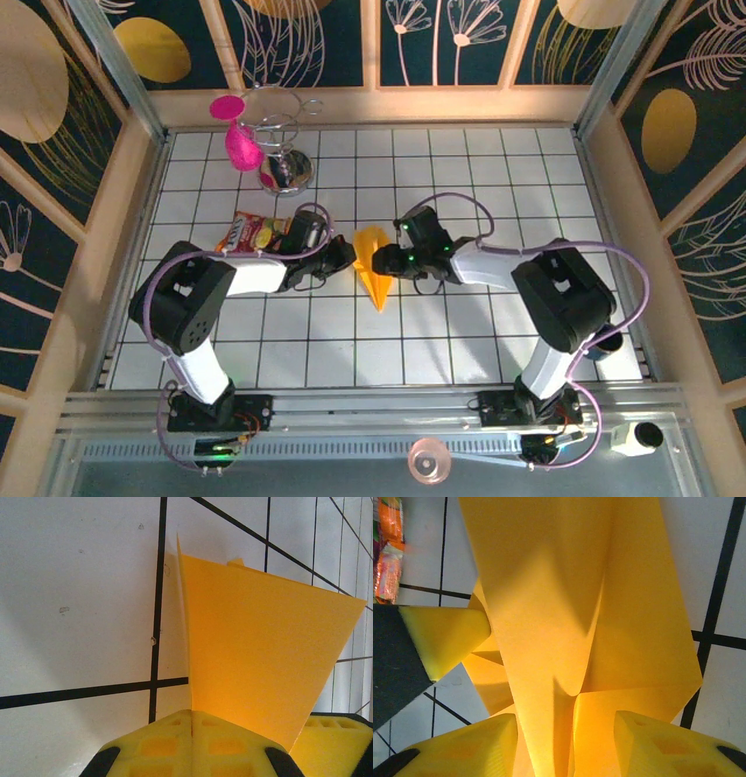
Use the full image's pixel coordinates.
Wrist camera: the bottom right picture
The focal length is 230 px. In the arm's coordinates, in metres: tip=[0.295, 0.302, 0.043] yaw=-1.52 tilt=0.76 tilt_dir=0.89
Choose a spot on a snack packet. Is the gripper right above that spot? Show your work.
Snack packet: pixel (387, 549)
Going straight down, the gripper lands at: (597, 707)
Error right in the image ~ -0.200 m
Error up in the image ~ 0.124 m
Image right, in the arm's axes = (cos(yaw), sin(yaw)) = (cos(-1.52), sin(-1.52)) = (0.051, -0.999)
Image up, in the arm's axes = (-sin(yaw), cos(yaw)) = (0.999, 0.051)
Move = error right * image right + error up * image up = -0.200 * (0.051, -0.999) + 0.124 * (0.999, 0.051) = (0.114, 0.206) m
Target = tip + move = (0.295, 0.302) + (0.114, 0.206) = (0.409, 0.508) m
Distance to move = sqrt(0.114**2 + 0.206**2) = 0.235 m
Lined up (within 0.02 m)? 0.235 >= 0.02, so no
